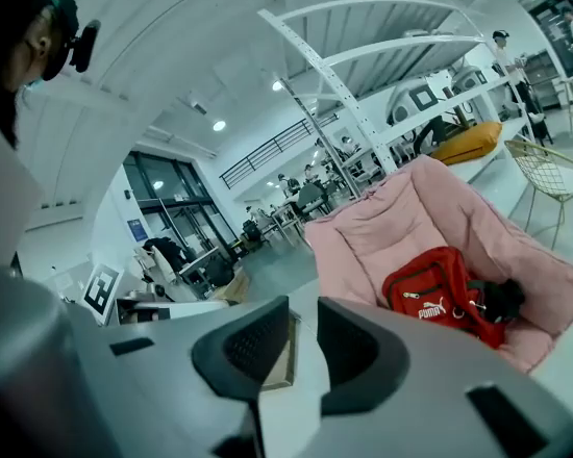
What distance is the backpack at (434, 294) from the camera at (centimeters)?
31.2 cm
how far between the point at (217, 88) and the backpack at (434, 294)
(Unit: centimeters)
557.8 cm
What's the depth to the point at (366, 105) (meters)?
3.549 m
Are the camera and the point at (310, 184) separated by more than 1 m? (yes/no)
yes
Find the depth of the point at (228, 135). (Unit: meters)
5.672 m
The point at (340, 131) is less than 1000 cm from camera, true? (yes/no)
yes
